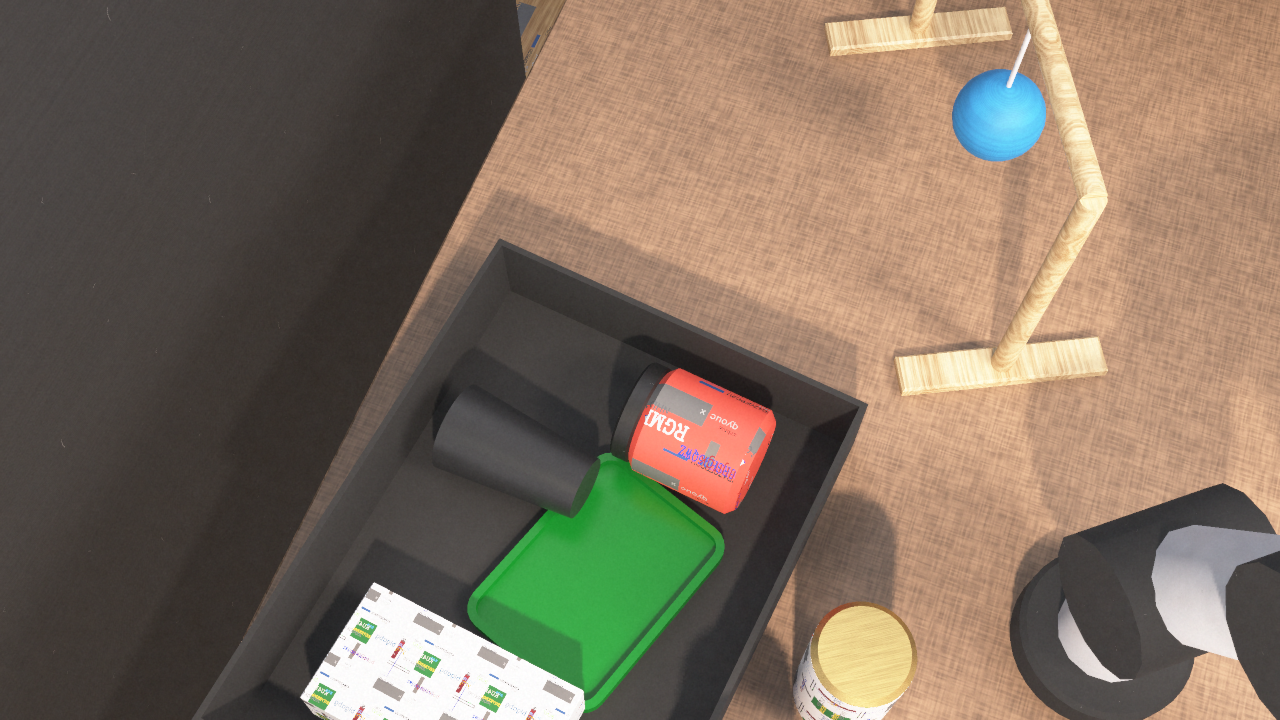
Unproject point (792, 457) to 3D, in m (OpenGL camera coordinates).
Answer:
(0.115, -0.073, -1.017)

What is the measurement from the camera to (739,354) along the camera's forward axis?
38.49 inches

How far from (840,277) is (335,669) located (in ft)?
1.611

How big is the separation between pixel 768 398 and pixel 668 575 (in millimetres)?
154

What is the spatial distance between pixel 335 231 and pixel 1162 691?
0.957m

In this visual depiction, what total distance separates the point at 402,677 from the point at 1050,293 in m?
0.506

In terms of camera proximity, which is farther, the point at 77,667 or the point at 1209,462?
the point at 77,667

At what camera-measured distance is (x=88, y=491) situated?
3.784ft

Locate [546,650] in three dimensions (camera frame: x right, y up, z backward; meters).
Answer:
(-0.066, -0.205, -0.953)

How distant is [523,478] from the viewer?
3.132 ft

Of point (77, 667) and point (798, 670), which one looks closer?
point (798, 670)

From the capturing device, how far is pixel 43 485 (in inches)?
42.66

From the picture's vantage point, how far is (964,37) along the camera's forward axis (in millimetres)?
1175

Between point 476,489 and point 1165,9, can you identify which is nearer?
point 476,489

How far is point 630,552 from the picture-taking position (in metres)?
0.983

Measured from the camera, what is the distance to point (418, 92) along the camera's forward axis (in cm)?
157.1

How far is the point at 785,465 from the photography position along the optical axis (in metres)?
1.015
